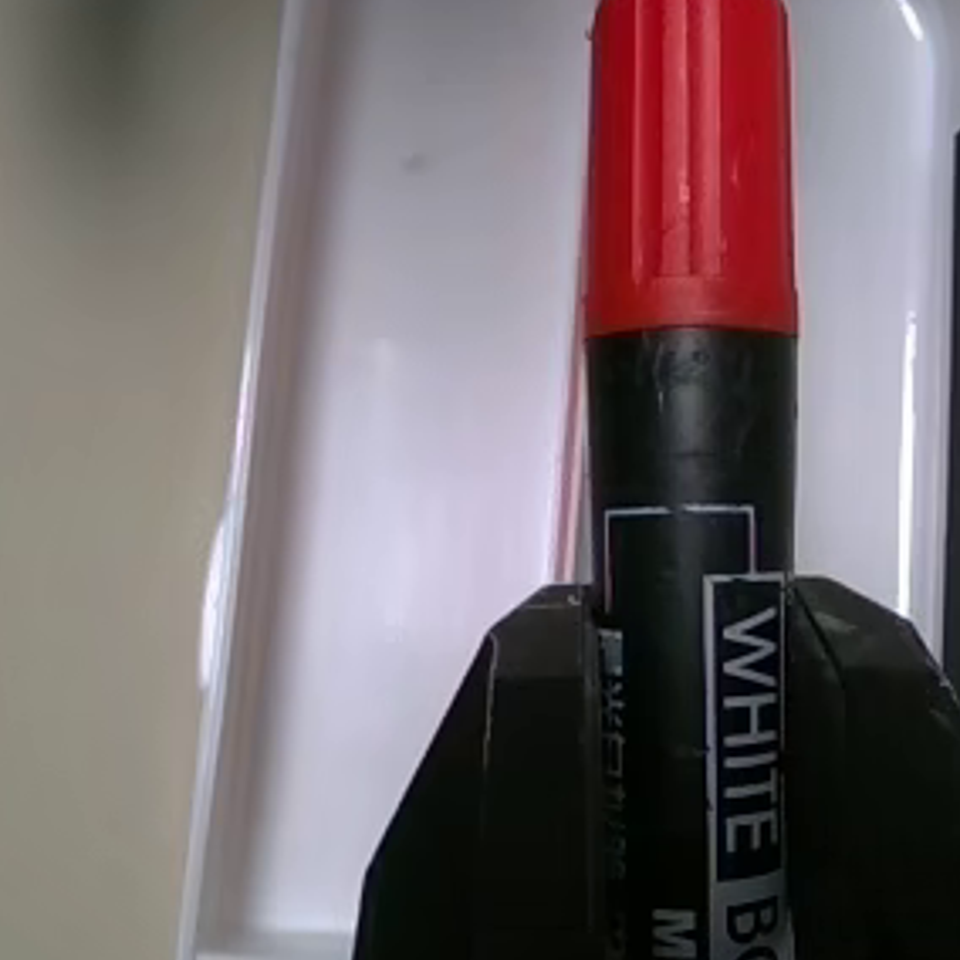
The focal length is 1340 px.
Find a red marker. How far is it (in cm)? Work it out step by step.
Position in the image: (691, 147)
Edges: (597, 566), (790, 565)
Apparent span = sqrt((790 - 597)^2 + (566 - 565)^2) = 193 px
Physical span: about 1.6 cm
Depth = focal length * physical span / apparent span = 1340 * 1.6 / 193 = 11.1 cm
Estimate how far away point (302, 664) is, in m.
0.154
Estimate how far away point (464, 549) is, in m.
0.157
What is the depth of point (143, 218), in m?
0.162
